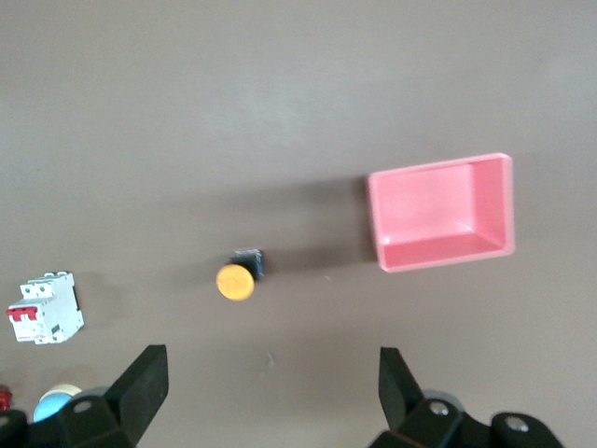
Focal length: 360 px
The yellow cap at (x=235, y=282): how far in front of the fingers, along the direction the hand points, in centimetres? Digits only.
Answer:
22.7
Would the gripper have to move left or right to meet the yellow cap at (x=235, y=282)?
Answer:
left
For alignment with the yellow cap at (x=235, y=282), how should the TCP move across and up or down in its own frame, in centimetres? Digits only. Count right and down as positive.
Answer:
(-5.8, 2.8)
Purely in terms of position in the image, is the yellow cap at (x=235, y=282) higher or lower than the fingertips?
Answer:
higher
